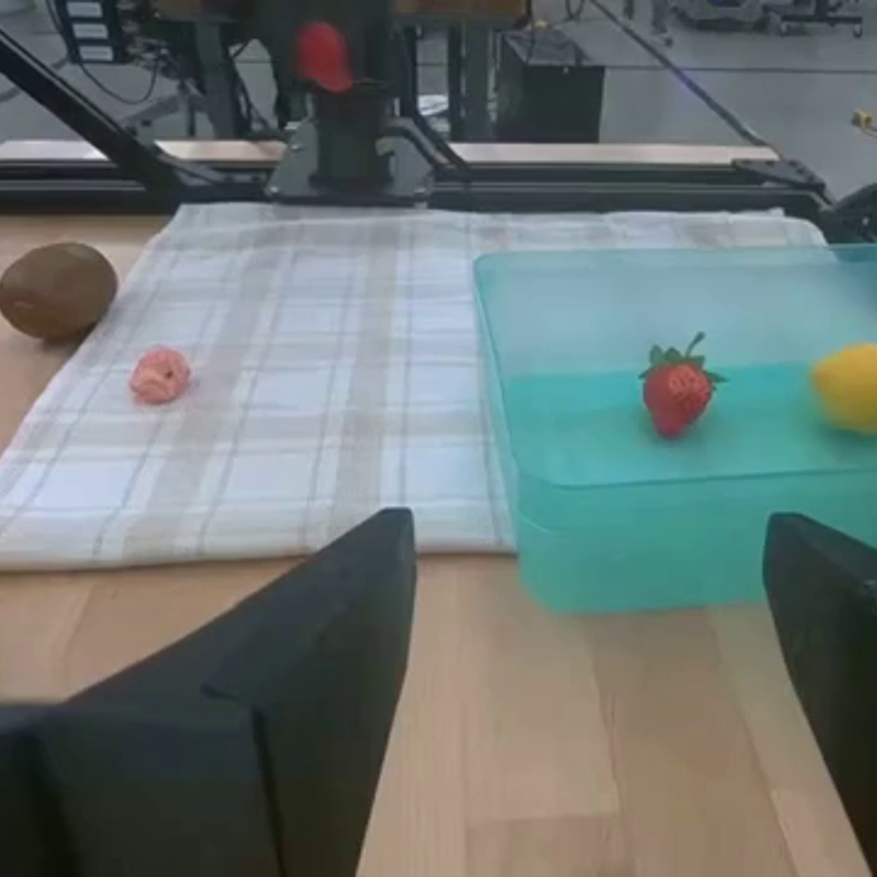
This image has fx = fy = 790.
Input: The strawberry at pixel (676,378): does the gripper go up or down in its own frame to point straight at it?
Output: Down
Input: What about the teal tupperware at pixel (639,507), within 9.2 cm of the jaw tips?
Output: Nope
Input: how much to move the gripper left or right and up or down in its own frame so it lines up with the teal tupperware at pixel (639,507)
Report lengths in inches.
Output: 1.3 in right / 2.3 in down
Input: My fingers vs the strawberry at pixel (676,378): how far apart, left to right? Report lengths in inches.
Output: 2.7 in right
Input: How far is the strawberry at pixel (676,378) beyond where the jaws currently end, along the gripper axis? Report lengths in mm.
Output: 267 mm
